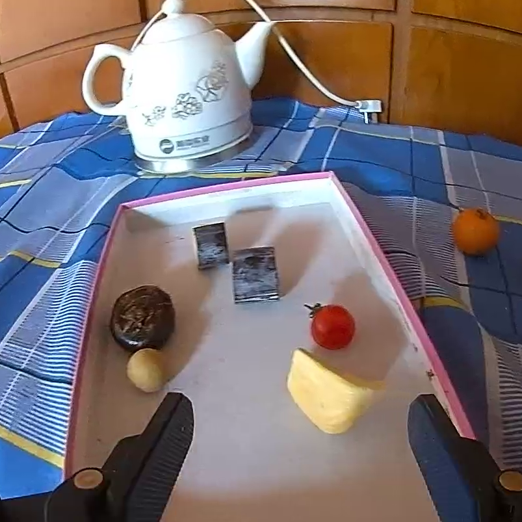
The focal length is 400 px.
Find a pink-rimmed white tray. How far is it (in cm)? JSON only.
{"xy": [431, 360], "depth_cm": 19.7}
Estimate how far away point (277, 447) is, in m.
0.192
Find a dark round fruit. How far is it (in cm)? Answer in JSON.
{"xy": [142, 317], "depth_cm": 22.7}
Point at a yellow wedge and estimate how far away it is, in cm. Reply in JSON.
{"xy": [331, 398], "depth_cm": 17.7}
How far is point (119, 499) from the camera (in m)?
0.067
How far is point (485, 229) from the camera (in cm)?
29.0
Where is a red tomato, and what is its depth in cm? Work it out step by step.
Pixel: (331, 324)
Endpoints: (333, 304), (333, 350)
Apparent size = 350 - 304 = 46 px
Actual size: about 2.6 cm
Distance from the camera = focal length * actual size / apparent size = 400 * 2.6 / 46 = 22.6 cm
